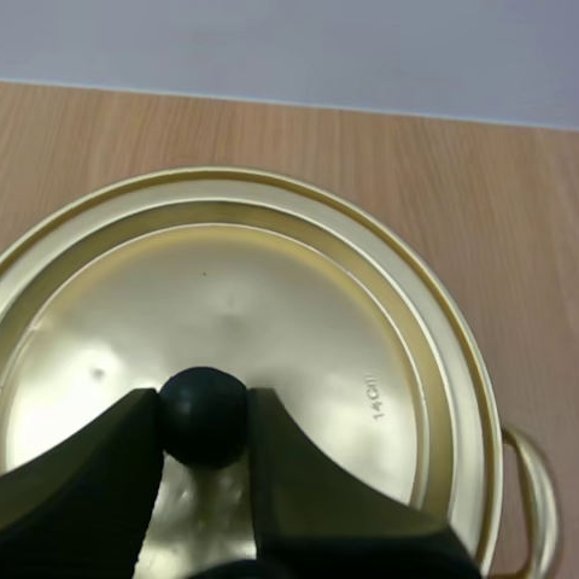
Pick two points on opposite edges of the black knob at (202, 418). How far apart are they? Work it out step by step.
True span ≈ 2.5 cm
Endpoints: (202, 367), (202, 468)
Apparent span = 468 - 367 = 101 px
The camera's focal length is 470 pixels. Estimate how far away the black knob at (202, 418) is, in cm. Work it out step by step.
Distance = focal length * true span / apparent span = 470 * 2.5 / 101 = 11.6 cm
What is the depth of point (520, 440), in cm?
22.6
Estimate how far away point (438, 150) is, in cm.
29.0
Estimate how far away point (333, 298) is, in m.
0.14
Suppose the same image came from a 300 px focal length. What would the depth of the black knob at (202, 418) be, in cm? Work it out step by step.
Distance = focal length * true span / apparent span = 300 * 2.5 / 101 = 7.4 cm
